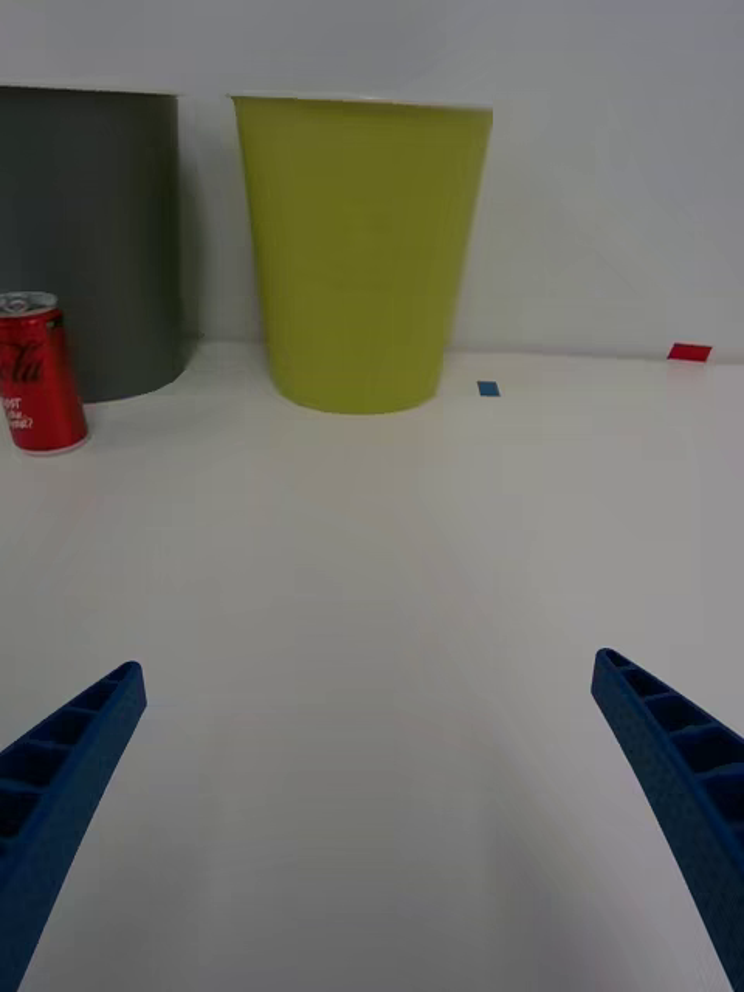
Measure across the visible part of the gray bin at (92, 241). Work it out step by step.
True size ≈ 22.8 cm
Opposite edges: (85, 92), (96, 401)
Size in the image = √((96 - 85)² + (401 - 92)²) = 309 px
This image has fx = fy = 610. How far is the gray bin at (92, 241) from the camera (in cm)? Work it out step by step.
Depth = focal length · true size / size in the image = 610 · 22.8 / 309 = 45.0 cm
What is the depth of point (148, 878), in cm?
20.8
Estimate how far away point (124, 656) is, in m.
0.289
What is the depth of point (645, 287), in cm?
64.4
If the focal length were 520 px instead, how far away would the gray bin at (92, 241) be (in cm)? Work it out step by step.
Depth = focal length · true size / size in the image = 520 · 22.8 / 309 = 38.4 cm
